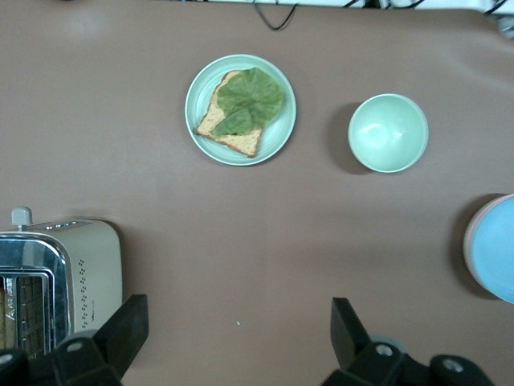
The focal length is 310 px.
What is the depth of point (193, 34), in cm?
57.9
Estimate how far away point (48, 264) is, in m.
0.41
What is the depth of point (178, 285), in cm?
59.8
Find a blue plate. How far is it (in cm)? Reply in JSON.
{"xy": [498, 249], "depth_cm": 58.0}
